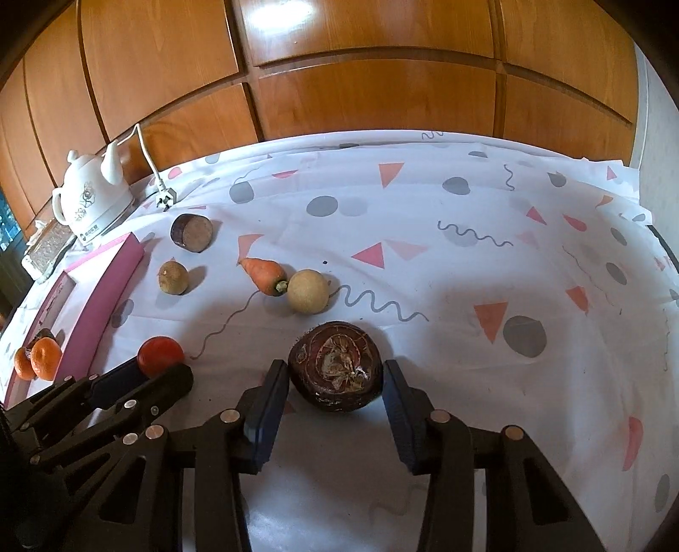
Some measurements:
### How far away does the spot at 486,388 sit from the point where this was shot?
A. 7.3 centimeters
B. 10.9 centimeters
B

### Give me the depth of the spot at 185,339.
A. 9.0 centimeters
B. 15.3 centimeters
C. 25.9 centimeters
B

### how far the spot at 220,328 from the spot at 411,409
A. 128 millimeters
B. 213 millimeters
A

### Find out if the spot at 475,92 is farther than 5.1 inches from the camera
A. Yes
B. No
A

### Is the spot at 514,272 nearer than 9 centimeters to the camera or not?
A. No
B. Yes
A

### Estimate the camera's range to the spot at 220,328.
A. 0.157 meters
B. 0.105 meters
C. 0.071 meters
A

